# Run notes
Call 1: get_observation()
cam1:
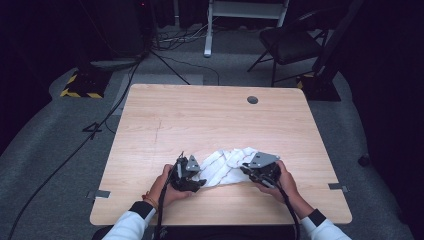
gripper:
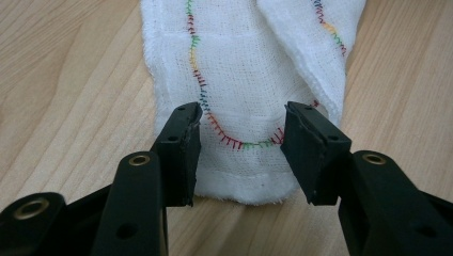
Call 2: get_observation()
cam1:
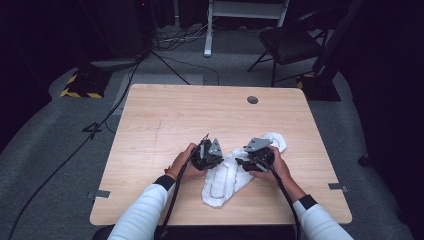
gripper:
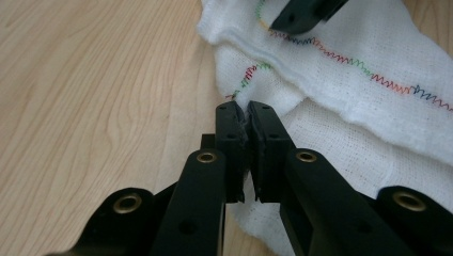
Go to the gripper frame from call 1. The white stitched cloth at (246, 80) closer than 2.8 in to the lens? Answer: no
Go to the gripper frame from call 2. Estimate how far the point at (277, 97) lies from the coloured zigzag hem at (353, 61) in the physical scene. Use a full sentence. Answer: Between the coloured zigzag hem at (353, 61) and the point at (277, 97), the distance is 1.8 in.
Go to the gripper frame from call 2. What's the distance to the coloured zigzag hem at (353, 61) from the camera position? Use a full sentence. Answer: From where the picture was taken, the coloured zigzag hem at (353, 61) is about 4.6 in away.
